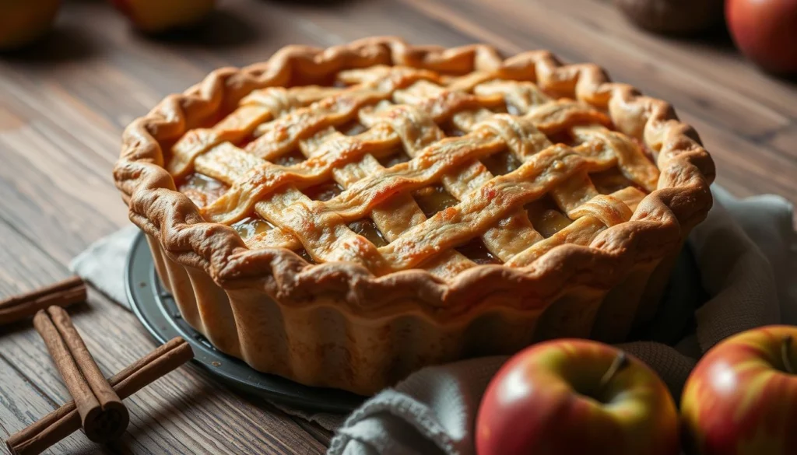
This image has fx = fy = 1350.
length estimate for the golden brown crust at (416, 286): 24 centimeters
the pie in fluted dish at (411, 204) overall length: 24 centimeters
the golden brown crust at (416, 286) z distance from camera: 50 centimeters
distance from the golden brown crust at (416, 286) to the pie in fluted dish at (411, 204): 6 centimeters
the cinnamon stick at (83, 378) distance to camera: 54 centimeters
